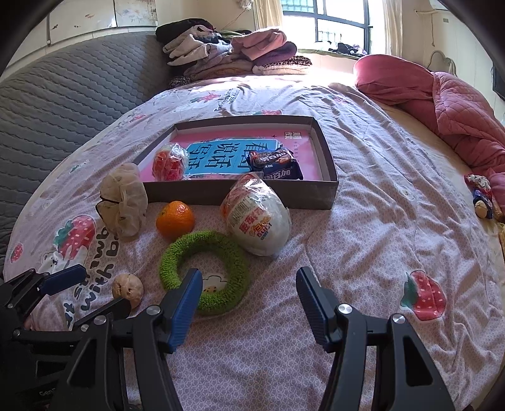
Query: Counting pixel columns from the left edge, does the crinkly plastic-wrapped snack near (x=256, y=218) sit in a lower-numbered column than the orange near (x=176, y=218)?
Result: No.
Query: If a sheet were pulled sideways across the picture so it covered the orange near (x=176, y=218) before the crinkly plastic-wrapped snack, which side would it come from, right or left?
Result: Left.
